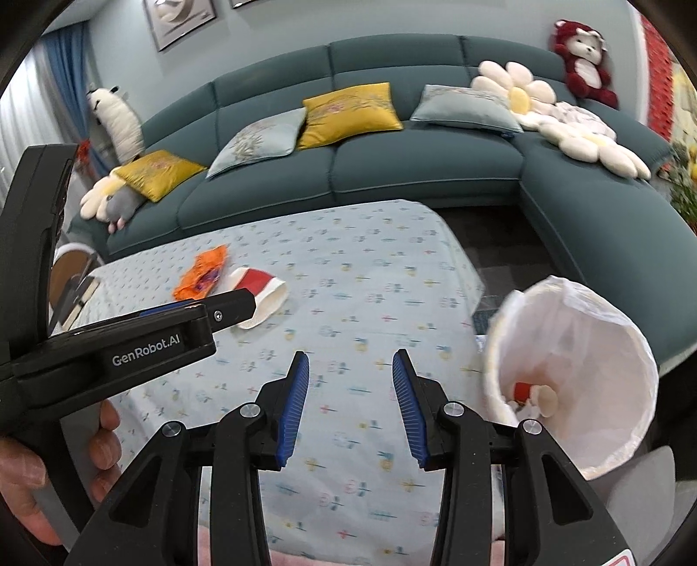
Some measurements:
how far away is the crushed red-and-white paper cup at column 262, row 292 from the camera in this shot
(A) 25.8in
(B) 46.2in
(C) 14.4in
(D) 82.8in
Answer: (C)
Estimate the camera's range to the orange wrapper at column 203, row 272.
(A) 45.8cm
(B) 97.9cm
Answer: (A)
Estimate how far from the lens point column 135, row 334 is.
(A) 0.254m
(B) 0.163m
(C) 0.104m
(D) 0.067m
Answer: (D)
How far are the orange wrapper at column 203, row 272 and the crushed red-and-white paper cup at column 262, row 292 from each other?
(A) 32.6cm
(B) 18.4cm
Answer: (B)
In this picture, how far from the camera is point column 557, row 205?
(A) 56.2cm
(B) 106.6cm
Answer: (A)
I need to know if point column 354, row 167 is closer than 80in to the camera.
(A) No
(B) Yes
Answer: (B)
